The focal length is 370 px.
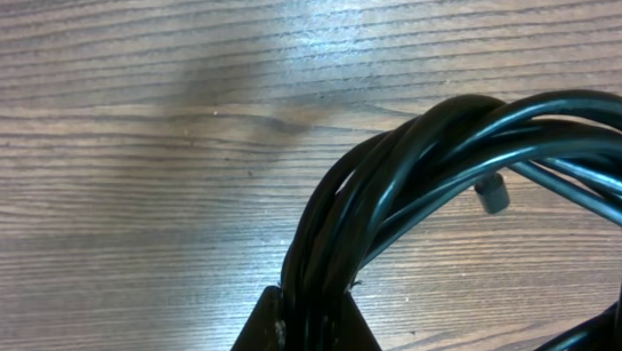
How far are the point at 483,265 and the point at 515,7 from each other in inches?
6.52

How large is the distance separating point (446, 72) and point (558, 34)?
2.84 inches

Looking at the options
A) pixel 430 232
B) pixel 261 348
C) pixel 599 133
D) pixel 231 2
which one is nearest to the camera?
pixel 261 348

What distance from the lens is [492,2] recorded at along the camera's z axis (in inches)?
8.21

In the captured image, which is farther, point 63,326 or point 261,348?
point 63,326

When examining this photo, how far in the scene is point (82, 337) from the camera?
23.3 centimetres

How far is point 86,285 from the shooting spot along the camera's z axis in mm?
223

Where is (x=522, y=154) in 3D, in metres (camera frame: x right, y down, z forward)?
(0.050, -0.005, 0.087)

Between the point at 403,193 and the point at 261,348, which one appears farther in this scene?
the point at 403,193

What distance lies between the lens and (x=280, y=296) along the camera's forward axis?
0.086 m

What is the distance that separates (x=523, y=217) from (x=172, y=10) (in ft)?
0.821

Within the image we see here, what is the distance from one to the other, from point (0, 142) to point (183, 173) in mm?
95

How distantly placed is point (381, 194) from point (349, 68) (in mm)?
140

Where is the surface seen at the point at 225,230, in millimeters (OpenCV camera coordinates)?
(-52, 33, 225)

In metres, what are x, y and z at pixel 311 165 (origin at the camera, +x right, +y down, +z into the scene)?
(0.000, -0.006, 0.221)

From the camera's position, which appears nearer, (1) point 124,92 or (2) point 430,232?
(1) point 124,92

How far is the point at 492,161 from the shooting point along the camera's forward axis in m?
0.087

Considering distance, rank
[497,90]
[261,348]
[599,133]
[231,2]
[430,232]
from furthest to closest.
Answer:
1. [430,232]
2. [497,90]
3. [231,2]
4. [599,133]
5. [261,348]

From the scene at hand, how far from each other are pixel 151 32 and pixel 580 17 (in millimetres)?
245

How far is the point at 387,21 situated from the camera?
0.669 ft

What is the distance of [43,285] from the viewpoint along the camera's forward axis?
0.220 m

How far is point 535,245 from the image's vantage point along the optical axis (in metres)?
0.257

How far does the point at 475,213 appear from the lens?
0.800 ft
